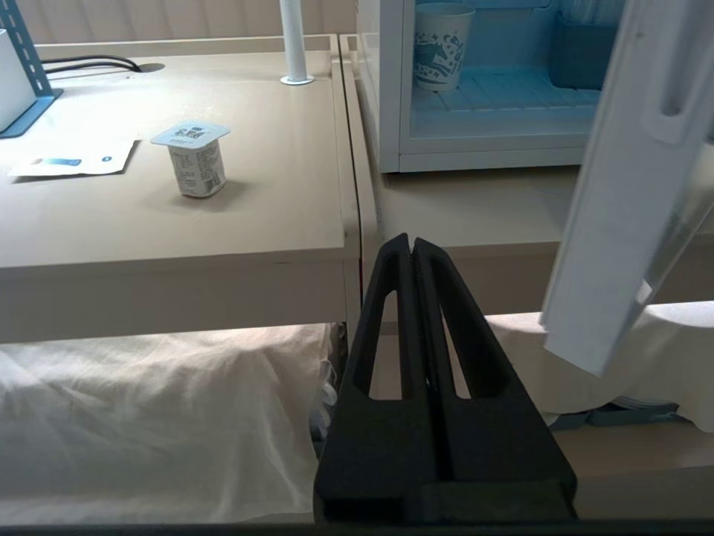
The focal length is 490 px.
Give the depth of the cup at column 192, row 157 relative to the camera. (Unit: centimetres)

49

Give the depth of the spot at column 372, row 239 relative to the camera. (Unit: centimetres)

44

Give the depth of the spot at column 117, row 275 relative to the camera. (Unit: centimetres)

45

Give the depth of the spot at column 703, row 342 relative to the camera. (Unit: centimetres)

72

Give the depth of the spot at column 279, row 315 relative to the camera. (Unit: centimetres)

50

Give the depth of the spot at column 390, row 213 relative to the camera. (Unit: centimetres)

50

